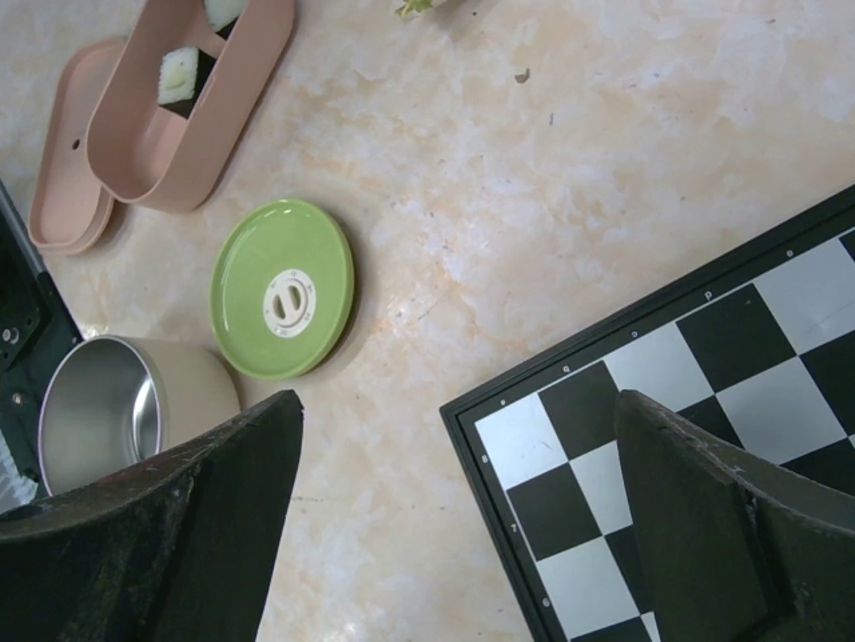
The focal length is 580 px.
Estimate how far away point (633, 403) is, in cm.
13.5
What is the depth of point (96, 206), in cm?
43.7
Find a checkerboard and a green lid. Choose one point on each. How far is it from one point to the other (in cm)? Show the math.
Checkerboard: pixel (852, 364), depth ≈ 22.4 cm
Green lid: pixel (282, 288), depth ≈ 36.6 cm
Gap in the image plane ≈ 27.3 cm
Depth gap = 36.6 − 22.4 = 14.2 cm
Total distance = √(gap in the image plane² + depth gap²) = √(27.3² + 14.2²) = 30.8 cm
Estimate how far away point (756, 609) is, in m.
0.077
